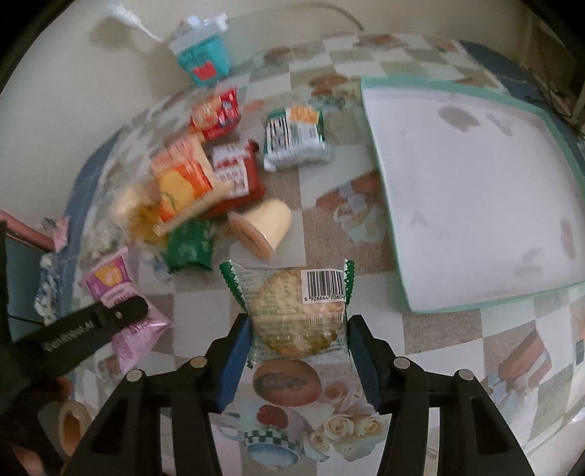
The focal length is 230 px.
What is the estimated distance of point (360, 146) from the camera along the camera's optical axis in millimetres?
197

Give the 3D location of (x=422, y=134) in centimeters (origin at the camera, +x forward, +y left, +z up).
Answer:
(18.1, -12.6, 10.5)

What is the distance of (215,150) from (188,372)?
19.4 centimetres

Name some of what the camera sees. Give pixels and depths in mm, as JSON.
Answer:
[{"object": "round biscuit", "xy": [293, 313], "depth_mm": 107}]

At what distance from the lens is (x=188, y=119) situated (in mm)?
309

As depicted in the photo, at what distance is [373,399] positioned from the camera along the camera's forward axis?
60 millimetres

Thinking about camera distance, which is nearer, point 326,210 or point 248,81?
point 326,210

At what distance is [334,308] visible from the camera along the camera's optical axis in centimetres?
10.4

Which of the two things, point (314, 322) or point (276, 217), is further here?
point (276, 217)

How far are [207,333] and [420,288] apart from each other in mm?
173

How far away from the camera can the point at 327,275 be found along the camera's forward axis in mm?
111

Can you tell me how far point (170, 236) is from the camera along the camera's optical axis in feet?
0.62

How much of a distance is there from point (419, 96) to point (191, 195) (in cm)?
25.6

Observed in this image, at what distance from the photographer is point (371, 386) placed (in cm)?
6.5

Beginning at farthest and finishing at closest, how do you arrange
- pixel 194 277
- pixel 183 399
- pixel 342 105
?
1. pixel 342 105
2. pixel 194 277
3. pixel 183 399

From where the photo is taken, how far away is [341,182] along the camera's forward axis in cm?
18.8

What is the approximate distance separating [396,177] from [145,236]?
0.26 metres

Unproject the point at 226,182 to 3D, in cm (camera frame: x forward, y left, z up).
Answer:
(16.2, 4.9, 4.1)
